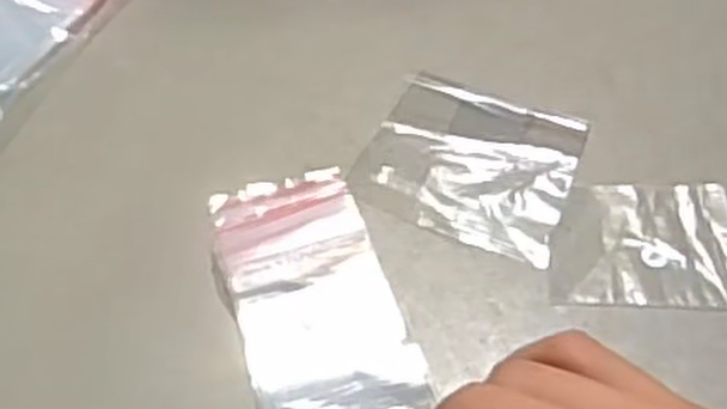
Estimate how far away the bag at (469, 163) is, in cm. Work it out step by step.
Opposite edges: (369, 140), (567, 201)
Physical size ≈ 9.3 cm
Apparent size = sqrt((567 - 369)^2 + (201 - 140)^2) = 207 px
Focal length ≈ 960 px
Depth = focal length * physical size / apparent size = 960 * 9.3 / 207 = 43.1 cm
